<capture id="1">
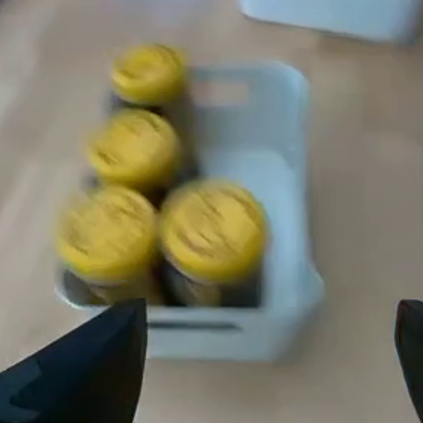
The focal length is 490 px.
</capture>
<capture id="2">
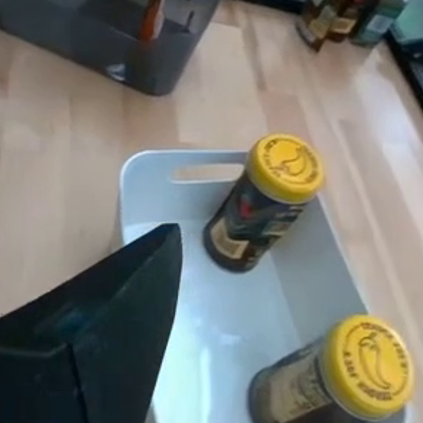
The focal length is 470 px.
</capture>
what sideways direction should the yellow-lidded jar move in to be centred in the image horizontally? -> left
